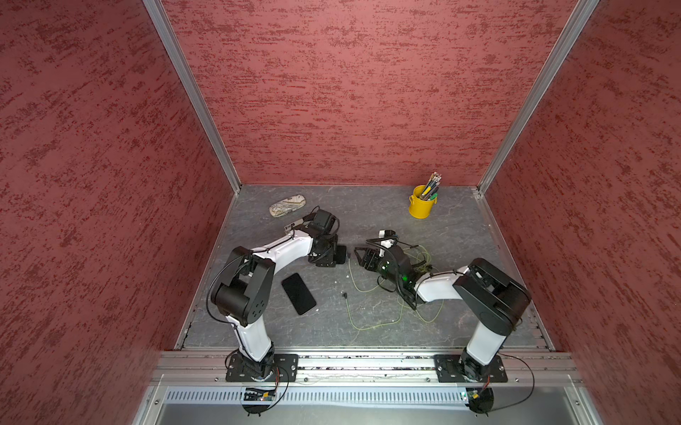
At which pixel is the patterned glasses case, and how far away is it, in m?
(292, 203), 1.131 m
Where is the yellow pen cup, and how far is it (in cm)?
(420, 208), 109.5 cm
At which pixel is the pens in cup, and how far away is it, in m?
(430, 192), 1.050 m
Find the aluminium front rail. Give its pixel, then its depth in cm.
(177, 368), 76.8 cm
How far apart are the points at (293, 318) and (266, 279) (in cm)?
43.0
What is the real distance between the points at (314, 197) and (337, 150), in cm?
24.8
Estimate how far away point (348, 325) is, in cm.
84.0
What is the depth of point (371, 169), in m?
1.199
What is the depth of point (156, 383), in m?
0.735
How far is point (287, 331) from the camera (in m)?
0.826
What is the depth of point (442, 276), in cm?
60.4
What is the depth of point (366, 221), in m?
1.113
